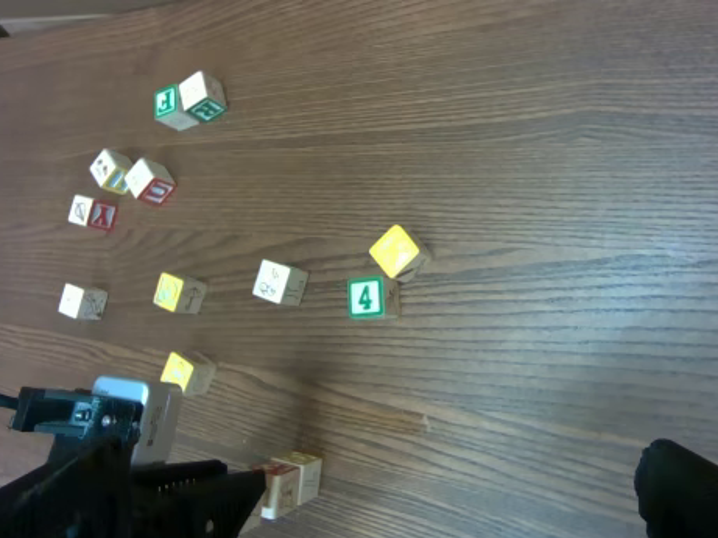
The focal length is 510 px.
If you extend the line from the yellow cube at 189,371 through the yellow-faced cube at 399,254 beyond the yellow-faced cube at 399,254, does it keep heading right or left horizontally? right
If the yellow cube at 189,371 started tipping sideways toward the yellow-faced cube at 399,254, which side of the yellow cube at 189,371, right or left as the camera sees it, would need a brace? right
